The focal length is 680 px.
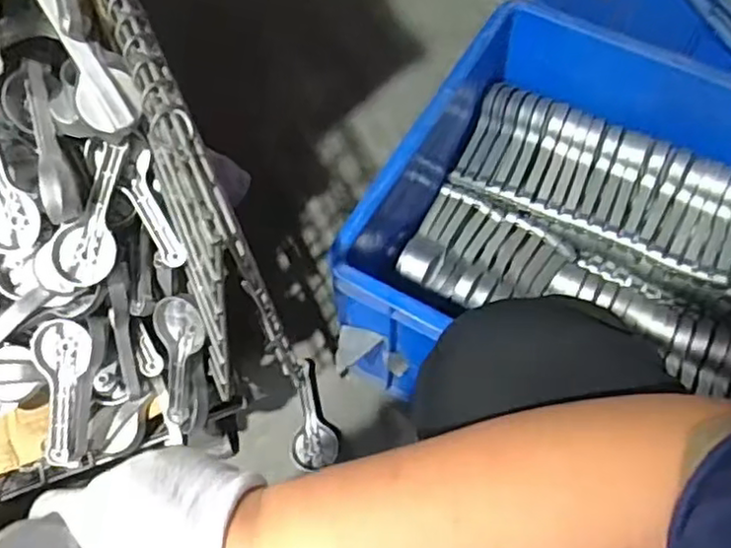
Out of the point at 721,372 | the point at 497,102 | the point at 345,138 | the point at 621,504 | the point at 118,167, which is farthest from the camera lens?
the point at 345,138

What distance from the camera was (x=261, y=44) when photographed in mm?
1010

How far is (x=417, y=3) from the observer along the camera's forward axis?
109.2cm

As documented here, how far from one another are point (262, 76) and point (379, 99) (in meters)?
0.177

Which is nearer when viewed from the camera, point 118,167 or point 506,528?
point 506,528

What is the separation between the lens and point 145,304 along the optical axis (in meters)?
0.621

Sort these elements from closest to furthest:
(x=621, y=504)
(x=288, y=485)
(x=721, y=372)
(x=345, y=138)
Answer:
(x=621, y=504)
(x=288, y=485)
(x=721, y=372)
(x=345, y=138)

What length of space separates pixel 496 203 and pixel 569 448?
0.509m

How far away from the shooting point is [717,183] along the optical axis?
0.732 meters

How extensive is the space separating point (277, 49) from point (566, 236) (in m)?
0.520

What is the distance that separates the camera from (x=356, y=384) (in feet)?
2.750

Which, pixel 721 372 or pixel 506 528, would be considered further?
pixel 721 372

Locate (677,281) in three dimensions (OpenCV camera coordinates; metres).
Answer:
(0.333, 0.008, 0.748)

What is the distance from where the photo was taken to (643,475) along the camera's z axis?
294 mm

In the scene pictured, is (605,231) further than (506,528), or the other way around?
(605,231)

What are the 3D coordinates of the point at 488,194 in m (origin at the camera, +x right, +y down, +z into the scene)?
(0.141, -0.091, 0.789)

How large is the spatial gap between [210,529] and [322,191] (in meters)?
0.699

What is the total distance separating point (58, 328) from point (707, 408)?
549mm

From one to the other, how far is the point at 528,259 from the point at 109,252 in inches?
17.51

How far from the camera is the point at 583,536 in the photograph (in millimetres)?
292

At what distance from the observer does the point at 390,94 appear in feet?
3.355

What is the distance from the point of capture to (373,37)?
3.392ft

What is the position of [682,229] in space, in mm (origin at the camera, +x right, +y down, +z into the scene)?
(334, -47, 737)
